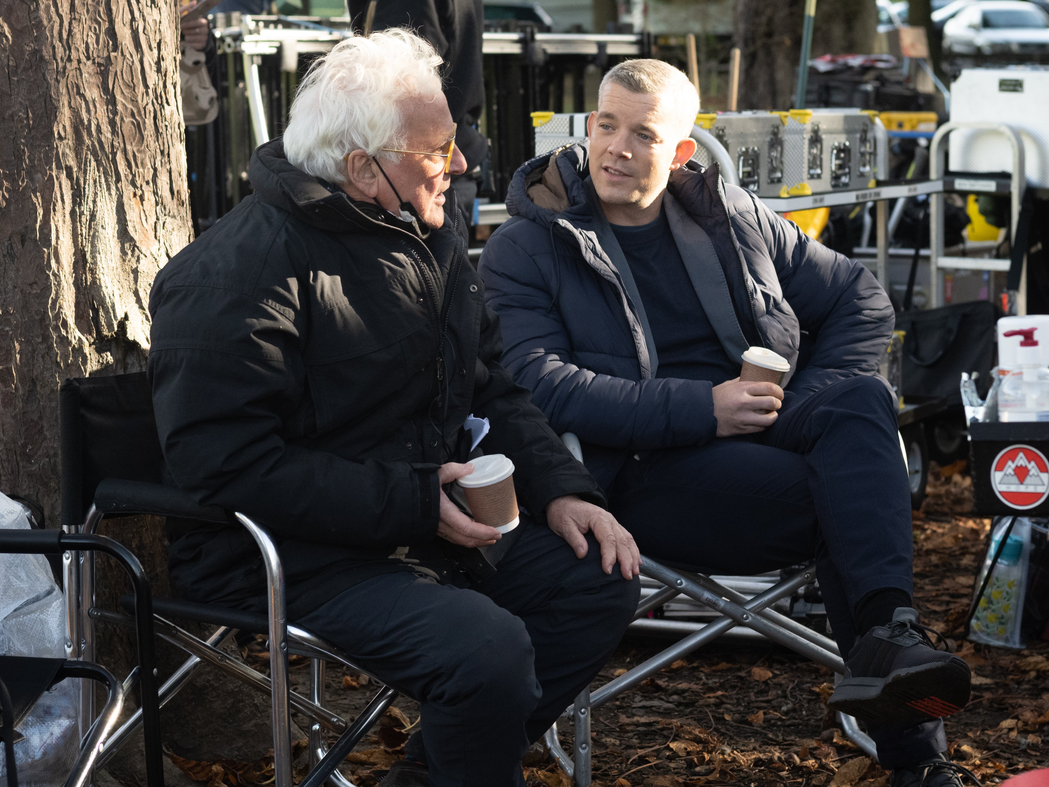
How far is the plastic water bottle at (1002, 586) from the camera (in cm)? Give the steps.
Edges: (1005, 516), (997, 646)
True size ≈ 38.0 cm
Apparent size = √((1005 - 997)² + (646 - 516)²) = 130 px
Focal length ≈ 2610 px
Depth = focal length · true size / apparent size = 2610 · 38.0 / 130 = 762.9 cm
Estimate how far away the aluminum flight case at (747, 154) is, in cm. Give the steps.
Edges: (764, 113), (764, 195)
True size ≈ 30.3 cm
Apparent size = 195 - 113 = 82 px
Depth = focal length · true size / apparent size = 2610 · 30.3 / 82 = 964.4 cm
